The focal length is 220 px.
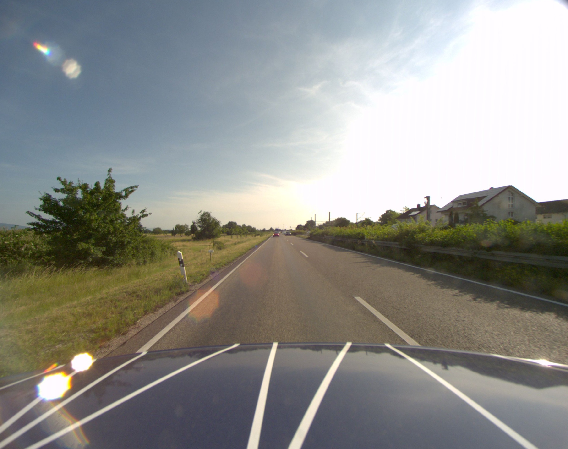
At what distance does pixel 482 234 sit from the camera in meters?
7.32

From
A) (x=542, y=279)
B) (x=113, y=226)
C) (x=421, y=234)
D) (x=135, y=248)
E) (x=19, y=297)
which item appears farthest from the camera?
(x=135, y=248)

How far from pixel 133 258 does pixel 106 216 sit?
3756 mm

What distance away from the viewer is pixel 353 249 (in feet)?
55.2

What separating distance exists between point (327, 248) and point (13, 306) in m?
18.4

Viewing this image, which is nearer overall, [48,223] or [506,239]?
[506,239]

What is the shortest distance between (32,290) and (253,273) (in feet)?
29.2

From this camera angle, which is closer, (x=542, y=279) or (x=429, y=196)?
(x=542, y=279)

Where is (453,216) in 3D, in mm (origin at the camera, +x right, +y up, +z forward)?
(35009, 1607, 46788)

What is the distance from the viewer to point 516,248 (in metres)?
6.02

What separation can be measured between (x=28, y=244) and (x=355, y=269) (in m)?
22.1

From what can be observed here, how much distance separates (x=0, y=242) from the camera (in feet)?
48.6

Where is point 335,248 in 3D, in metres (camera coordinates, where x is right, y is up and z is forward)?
(4.46, -2.17, 19.18)

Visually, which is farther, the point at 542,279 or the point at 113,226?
the point at 113,226

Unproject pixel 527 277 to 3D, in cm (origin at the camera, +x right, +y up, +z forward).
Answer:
(610, -135, 565)

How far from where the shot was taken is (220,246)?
2607 cm

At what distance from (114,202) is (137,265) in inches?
183

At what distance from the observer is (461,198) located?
54586 millimetres

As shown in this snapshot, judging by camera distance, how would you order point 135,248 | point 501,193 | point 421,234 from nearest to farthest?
1. point 421,234
2. point 135,248
3. point 501,193

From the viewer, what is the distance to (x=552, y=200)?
5158 centimetres

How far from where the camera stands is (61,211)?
11.6 meters

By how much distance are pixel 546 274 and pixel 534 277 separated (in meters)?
0.23

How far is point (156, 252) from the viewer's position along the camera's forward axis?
54.5ft
